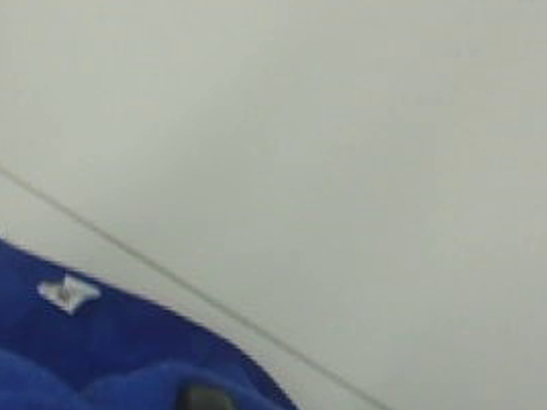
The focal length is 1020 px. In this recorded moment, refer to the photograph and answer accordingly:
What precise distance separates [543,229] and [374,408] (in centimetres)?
15.7

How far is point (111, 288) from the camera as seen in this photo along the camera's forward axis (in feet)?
1.961

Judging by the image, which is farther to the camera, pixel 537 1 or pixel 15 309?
pixel 537 1

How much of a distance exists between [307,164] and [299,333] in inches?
4.69

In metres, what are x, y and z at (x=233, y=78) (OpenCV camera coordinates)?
(-0.027, -0.086, 0.692)

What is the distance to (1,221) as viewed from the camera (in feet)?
2.062

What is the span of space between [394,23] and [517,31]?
81 mm

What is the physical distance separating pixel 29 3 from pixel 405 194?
30.4cm

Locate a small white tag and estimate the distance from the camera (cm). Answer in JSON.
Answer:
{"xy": [58, 290], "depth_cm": 59.7}

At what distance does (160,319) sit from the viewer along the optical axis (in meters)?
0.588

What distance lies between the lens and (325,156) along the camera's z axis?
2.162 feet

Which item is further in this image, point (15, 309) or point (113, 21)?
point (113, 21)

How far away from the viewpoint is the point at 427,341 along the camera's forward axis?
592 millimetres

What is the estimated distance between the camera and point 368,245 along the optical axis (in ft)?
2.049

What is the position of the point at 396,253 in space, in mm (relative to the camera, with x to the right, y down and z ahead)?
(73, 29, 623)

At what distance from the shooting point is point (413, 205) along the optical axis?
0.642m

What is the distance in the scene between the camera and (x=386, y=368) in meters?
0.582
